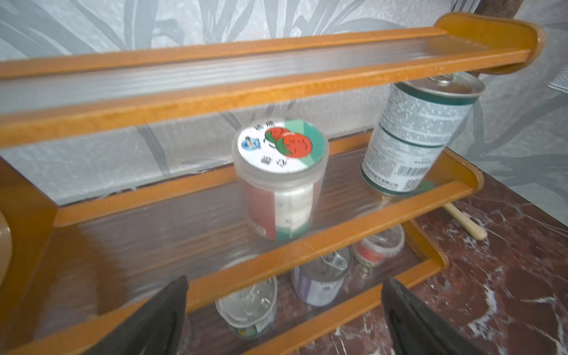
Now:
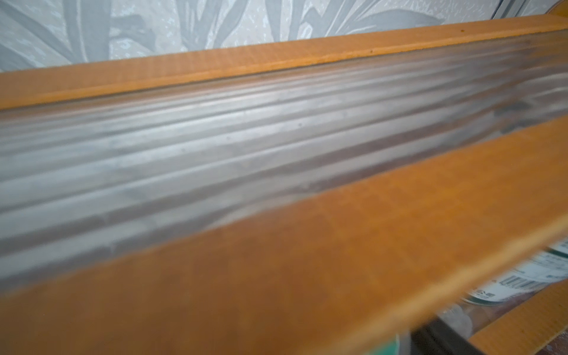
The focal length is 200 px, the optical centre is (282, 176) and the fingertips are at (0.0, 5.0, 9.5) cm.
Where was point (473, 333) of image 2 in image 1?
[385, 207]
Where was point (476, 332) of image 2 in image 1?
[387, 205]
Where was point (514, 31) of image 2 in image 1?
[404, 35]
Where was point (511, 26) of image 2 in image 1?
[403, 32]
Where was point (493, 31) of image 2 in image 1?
[392, 35]
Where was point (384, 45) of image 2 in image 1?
[328, 40]
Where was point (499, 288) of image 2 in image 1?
[398, 178]
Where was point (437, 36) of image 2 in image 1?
[358, 36]
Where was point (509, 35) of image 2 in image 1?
[401, 38]
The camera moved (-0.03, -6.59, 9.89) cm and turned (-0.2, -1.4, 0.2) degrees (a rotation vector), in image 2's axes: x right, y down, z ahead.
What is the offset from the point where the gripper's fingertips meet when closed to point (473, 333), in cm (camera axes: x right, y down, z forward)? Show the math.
Same point in image 1: (385, 207)
Lens distortion: small
With the camera's turn undone = (385, 207) rotated by (0.2, 1.4, -0.2) degrees = (391, 206)
Shift in y = 206 - 333 = -127 px
Pixels from centre = 206 - 176 = 30 px
Depth = (focal length · move down - pixels from centre · move ahead) / shift = (200 · (-6.59) - 30 · 9.89) / (-127) = (-1318 - 296.7) / (-127) = -1614.7 / (-127) = 12.7 cm
Right of the camera ≈ 12.2 cm
Down from the camera ≈ 9.4 cm
Offset = (right, down, depth) - fingertips = (12.2, 9.4, 12.7) - (0.0, 5.0, 9.5) = (12.2, 4.4, 3.2) cm
Between the fingers? no
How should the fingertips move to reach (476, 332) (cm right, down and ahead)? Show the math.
Same point in image 1: (387, 205)
Lens distortion: small
With the camera's turn undone = (387, 205) rotated by (0.2, 1.4, -0.2) degrees = (393, 204)
Shift in y = 204 - 332 = -128 px
Pixels from centre = 204 - 176 = 28 px
Depth = (focal length · move down - pixels from centre · move ahead) / shift = (200 · (-6.59) - 28 · 9.89) / (-128) = (-1318 - 276.92) / (-128) = -1594.92 / (-128) = 12.5 cm
Right of the camera ≈ 12.2 cm
Down from the camera ≈ 9.2 cm
Offset = (right, down, depth) - fingertips = (12.2, 9.2, 12.5) - (0.0, 5.0, 9.5) = (12.2, 4.2, 3.0) cm
Between the fingers? no
